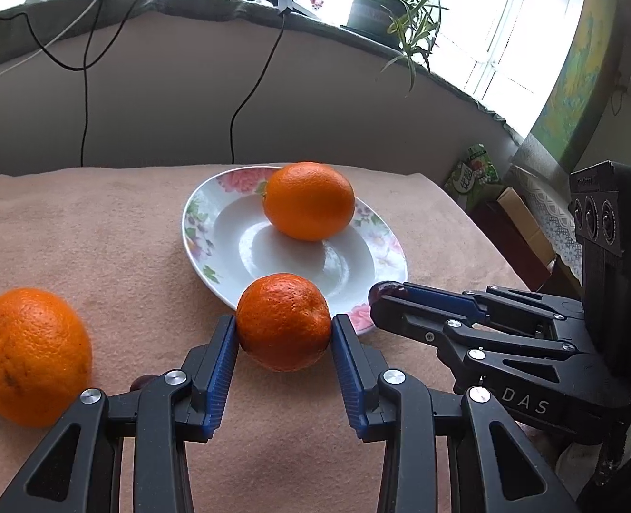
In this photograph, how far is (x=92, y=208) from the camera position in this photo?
0.190 metres

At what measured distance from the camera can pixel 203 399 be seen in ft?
0.225

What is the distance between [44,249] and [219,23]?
1.120 ft

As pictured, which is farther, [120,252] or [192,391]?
[120,252]

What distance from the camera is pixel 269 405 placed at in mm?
147

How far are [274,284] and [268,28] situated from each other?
39.1 cm

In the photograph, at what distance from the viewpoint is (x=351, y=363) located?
8.7 cm

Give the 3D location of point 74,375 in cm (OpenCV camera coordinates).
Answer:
(-10.3, 5.4, 8.7)

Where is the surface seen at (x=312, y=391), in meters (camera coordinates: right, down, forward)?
(-0.001, 0.080, 0.162)

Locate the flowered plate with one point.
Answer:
(214, 234)

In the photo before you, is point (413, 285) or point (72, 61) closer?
point (413, 285)

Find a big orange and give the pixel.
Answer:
(31, 356)

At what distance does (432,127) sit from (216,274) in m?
0.653

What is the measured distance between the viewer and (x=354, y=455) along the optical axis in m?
0.139

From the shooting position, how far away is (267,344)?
3.91 inches

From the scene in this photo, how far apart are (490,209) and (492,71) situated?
151.9 cm

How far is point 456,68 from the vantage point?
1.446 m

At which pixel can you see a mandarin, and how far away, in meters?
(284, 320), 0.100 meters

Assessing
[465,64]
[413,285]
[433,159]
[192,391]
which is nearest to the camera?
[192,391]

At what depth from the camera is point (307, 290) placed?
111 millimetres

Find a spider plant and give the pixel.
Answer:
[391,10]
